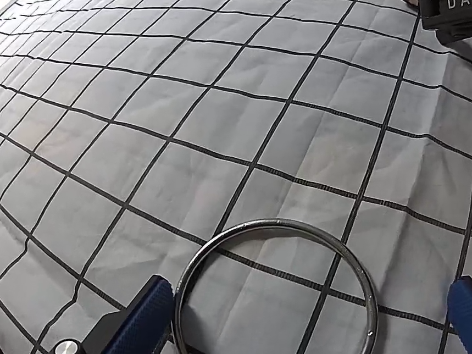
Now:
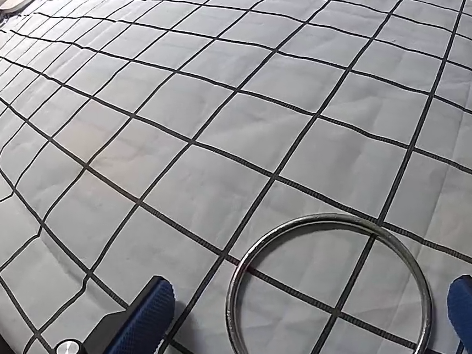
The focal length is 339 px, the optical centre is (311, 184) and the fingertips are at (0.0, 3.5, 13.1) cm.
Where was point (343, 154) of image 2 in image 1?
[227, 115]
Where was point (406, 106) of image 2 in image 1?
[290, 68]
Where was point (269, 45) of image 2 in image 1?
[181, 34]
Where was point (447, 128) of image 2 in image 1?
[329, 82]
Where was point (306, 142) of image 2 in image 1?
[198, 109]
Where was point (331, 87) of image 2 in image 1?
[227, 62]
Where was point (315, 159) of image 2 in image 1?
[203, 122]
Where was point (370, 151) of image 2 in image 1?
[251, 110]
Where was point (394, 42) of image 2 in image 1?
[293, 16]
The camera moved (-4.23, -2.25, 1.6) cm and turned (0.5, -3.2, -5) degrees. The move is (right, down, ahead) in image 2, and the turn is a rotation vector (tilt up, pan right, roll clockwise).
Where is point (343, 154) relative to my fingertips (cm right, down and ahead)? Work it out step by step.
Match in image 1: (227, 115)
Lens distortion: small
With the camera's turn undone = (227, 115) rotated by (-0.5, 3.2, 5) degrees = (253, 113)
Parallax in x = 253 - 343 = -90 px
Pixels from centre = 253 - 311 = -58 px
Depth = (focal length × move right - pixels from centre × move ahead) / parallax = (339 × (-4.23) - (-58) × 1.6) / (-90) = (-1433.97 - (-92.8)) / (-90) = -1341.17 / (-90) = 14.9 cm
Right of the camera = (x - centre x) × depth / focal length = (343 - 311) × 14.9 / 339 = 1.4 cm
Down from the camera = (y - centre y) × depth / focal length = (154 - 184) × 14.9 / 339 = -1.3 cm
Offset = (right, down, depth) - fingertips = (1.4, -1.3, 14.9) - (0.0, 3.5, 13.1) = (1.4, -4.8, 1.8) cm
If I closed now, would that point be between the fingertips? no
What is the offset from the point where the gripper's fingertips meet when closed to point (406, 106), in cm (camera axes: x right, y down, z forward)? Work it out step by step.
Match in image 1: (290, 68)
Lens distortion: small
With the camera's turn undone = (290, 68) rotated by (-0.5, 3.2, 5) degrees = (319, 71)
Parallax in x = 319 - 406 = -87 px
Pixels from centre = 319 - 311 = 8 px
Depth = (focal length × move right - pixels from centre × move ahead) / parallax = (339 × (-4.23) - 8 × 1.6) / (-87) = (-1433.97 - 12.8) / (-87) = -1446.77 / (-87) = 16.6 cm
Right of the camera ≈ 4.9 cm
Down from the camera ≈ -4.0 cm
Offset = (right, down, depth) - fingertips = (4.9, -4.0, 16.6) - (0.0, 3.5, 13.1) = (4.9, -7.5, 3.5) cm
If I closed now, would that point be between the fingertips? no
